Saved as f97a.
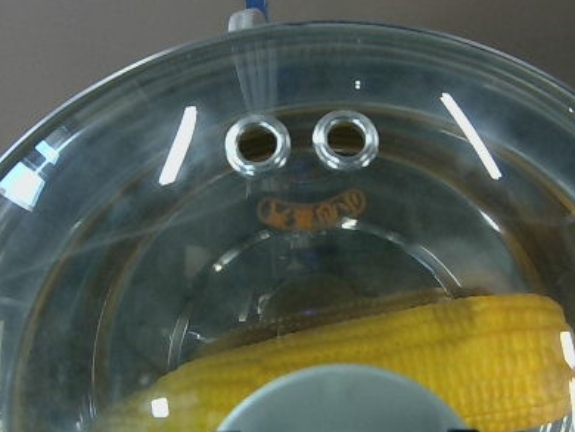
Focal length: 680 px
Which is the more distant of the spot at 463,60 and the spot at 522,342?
the spot at 522,342
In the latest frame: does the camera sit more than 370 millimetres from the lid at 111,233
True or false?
false
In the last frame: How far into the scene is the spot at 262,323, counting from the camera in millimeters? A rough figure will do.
roughly 297 millimetres
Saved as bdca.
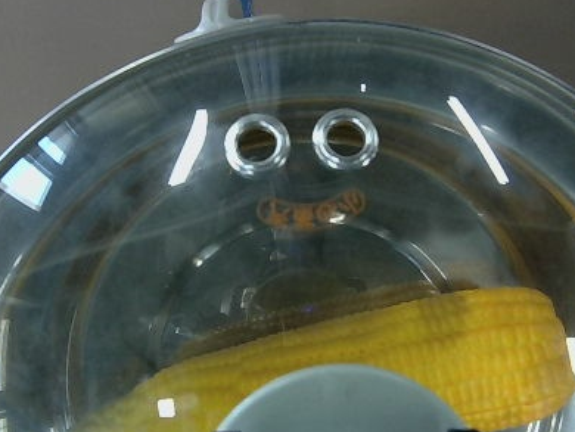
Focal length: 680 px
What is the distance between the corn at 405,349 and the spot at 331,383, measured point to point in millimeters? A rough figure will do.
roughly 82 millimetres
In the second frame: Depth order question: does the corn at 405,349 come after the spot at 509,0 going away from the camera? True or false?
false
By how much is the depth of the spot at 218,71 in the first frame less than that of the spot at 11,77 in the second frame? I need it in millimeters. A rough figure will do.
104 millimetres
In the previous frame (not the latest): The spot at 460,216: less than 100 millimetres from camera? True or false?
false
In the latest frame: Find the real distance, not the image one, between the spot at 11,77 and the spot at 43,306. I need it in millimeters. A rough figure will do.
roughly 143 millimetres
